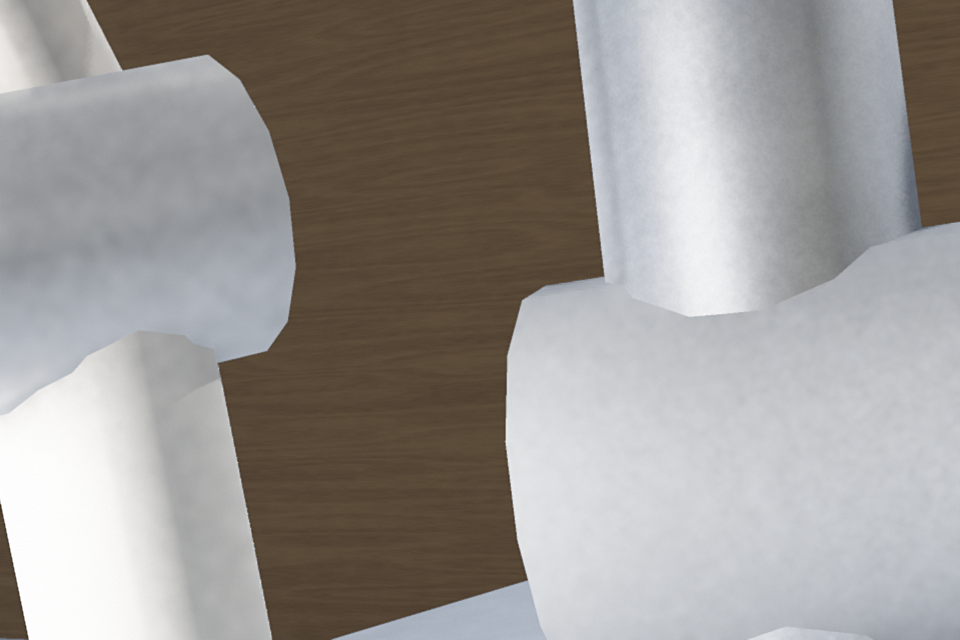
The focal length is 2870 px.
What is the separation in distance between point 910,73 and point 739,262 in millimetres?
3593

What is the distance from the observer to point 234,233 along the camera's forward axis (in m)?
0.48

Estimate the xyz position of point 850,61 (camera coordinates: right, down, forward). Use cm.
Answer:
(8.6, -6.0, 66.4)

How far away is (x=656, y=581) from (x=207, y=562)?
18.1 centimetres

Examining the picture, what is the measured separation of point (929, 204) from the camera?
4207 mm

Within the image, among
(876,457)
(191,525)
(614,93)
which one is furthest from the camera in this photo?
(614,93)

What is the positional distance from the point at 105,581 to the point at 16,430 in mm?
30

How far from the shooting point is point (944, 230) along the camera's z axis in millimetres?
662

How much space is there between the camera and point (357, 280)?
5.04m

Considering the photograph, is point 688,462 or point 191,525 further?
point 688,462

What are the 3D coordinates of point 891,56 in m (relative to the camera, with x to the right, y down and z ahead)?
(0.097, -0.062, 0.677)

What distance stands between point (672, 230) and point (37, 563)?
218mm

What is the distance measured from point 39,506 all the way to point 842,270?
9.17 inches

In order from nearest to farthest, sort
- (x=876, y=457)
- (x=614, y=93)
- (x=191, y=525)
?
(x=191, y=525)
(x=876, y=457)
(x=614, y=93)

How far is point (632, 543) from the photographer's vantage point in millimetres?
644

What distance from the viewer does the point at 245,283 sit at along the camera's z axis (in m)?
0.49

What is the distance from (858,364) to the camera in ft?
2.07

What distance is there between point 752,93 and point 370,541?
4535mm

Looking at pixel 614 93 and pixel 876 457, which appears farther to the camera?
pixel 614 93

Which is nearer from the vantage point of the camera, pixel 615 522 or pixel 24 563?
pixel 24 563

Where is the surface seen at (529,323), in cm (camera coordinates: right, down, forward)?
(1.2, 0.1, 67.2)

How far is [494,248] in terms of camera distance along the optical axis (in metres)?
4.81

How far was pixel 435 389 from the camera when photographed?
4971 mm
